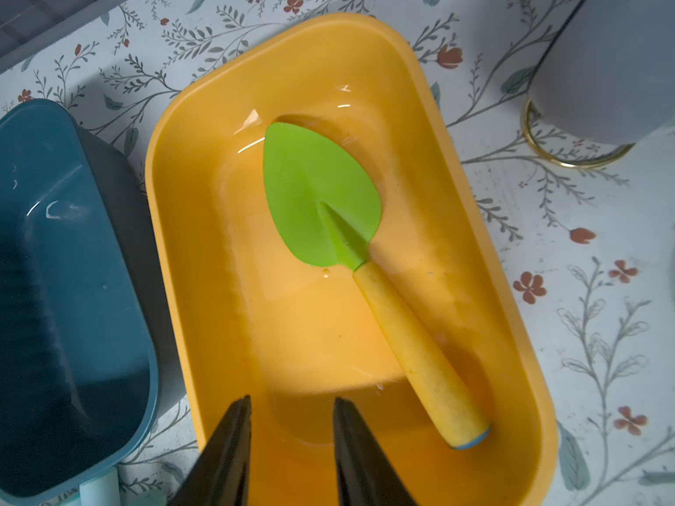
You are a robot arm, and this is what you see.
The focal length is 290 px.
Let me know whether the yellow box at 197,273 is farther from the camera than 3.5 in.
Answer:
yep
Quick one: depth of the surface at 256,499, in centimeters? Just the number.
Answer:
15.5
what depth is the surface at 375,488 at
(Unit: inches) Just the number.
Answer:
2.5
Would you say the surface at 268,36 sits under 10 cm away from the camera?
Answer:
nope
